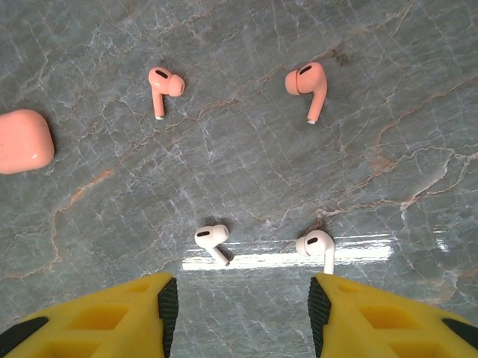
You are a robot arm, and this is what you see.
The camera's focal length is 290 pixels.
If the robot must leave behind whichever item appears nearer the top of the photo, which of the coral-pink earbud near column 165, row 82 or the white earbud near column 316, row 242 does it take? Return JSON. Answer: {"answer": "the white earbud"}
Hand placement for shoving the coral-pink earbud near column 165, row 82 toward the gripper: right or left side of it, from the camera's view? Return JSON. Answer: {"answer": "left"}
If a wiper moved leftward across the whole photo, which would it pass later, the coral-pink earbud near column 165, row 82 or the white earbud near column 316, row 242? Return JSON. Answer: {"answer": "the coral-pink earbud"}
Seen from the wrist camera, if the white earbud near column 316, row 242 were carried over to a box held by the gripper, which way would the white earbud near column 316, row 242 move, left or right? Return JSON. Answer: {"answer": "left"}
